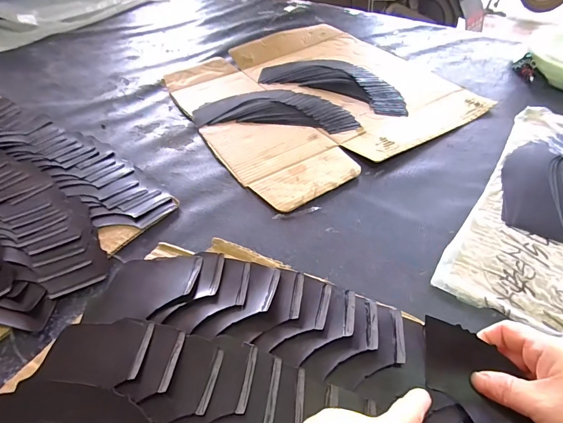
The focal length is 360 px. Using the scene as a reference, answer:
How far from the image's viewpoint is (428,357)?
0.865 feet

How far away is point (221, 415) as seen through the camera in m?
0.259

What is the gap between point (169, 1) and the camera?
1.096 metres

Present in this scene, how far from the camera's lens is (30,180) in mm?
512

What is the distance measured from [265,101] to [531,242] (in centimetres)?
44.0

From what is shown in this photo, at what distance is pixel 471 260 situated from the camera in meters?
0.341

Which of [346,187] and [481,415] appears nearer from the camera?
[481,415]

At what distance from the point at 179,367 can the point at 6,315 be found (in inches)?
7.79

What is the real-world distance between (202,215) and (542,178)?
40.2cm

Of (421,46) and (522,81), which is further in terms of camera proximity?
(421,46)

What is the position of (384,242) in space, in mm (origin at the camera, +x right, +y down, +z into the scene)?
(111, 34, 375)

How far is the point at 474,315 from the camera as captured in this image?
30.5 centimetres

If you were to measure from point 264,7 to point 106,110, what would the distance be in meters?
0.534

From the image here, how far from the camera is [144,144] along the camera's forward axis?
22.49 inches

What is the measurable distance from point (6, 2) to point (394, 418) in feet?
4.258

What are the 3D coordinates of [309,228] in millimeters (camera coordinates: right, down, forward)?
(32, 19, 402)

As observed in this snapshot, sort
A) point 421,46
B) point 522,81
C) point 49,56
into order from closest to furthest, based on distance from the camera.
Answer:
point 522,81, point 421,46, point 49,56

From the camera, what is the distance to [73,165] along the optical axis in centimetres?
53.4

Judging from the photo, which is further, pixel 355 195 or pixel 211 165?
pixel 211 165

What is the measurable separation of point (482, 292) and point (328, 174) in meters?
0.224

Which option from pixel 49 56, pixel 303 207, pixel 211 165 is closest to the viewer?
pixel 303 207

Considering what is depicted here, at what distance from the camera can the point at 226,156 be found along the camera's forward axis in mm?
519

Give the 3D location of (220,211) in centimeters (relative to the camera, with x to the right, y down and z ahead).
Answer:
(-7.2, 0.0, 44.1)
